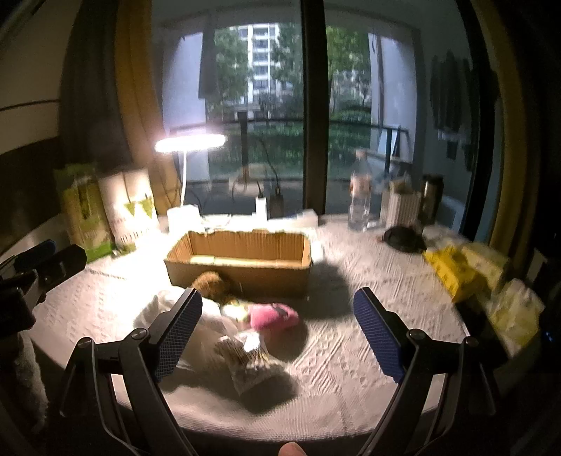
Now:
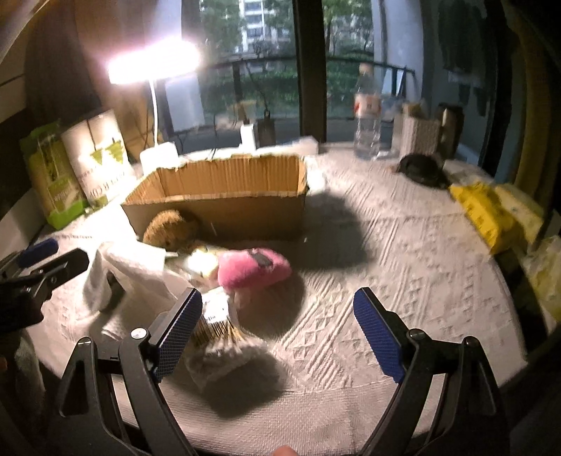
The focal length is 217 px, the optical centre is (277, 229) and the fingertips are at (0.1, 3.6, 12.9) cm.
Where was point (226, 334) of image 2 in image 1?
[259, 356]
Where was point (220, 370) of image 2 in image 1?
[255, 380]
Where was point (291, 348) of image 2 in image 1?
[299, 368]
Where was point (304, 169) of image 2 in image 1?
[309, 246]
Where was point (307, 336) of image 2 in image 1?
[310, 360]
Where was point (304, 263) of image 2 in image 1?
[307, 314]
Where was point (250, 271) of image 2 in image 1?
[274, 318]
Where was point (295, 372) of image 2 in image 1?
[303, 383]
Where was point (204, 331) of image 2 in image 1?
[245, 354]
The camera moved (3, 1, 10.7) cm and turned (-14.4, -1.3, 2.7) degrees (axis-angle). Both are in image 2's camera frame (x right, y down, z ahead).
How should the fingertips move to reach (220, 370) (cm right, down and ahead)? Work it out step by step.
Match in image 1: (255, 380)
Lens distortion: too large to triangulate
Estimated depth ~ 13.6 cm
Right of the camera ~ -4.3 cm
Down from the camera ~ 10.8 cm
Offset = (right, down, depth) - fingertips = (-4.3, 10.8, 13.6) - (0.1, 3.6, 12.9) = (-4.4, 7.2, 0.7) cm
Would the fingertips close on that exact spot? no
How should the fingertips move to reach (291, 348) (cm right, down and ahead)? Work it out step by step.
Match in image 1: (299, 368)
Lens distortion: too large to triangulate
Estimated depth ~ 16.6 cm
Right of the camera ~ 1.2 cm
Down from the camera ~ 10.2 cm
Offset = (right, down, depth) - fingertips = (1.2, 10.2, 16.6) - (0.1, 3.6, 12.9) = (1.1, 6.6, 3.7) cm
Would the fingertips close on that exact spot? no
